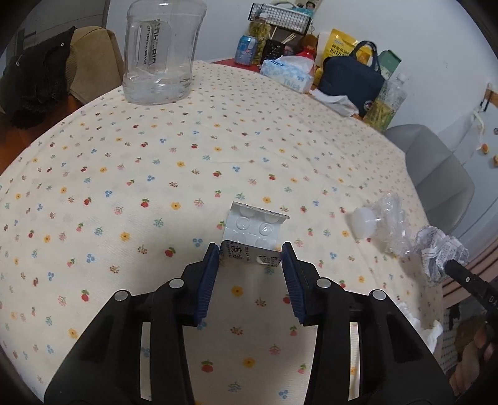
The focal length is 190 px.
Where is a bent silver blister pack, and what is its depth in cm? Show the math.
Pixel: (257, 226)
Opposite edges: (247, 262), (261, 208)
Size in the image = sqrt((261 - 247)**2 + (262 - 208)**2) = 56 px
Actual size ~ 3.9 cm
Distance from the camera = focal length * actual size / size in the image = 190 * 3.9 / 56 = 13.2 cm
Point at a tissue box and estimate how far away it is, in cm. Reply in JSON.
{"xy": [286, 73], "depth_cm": 42.5}
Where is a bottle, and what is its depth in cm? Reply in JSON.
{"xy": [389, 224], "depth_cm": 15.5}
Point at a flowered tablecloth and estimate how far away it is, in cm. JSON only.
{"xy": [156, 174], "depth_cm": 15.9}
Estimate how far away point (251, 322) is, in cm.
10.5
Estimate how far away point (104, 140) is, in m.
0.168
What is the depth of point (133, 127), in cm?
19.3
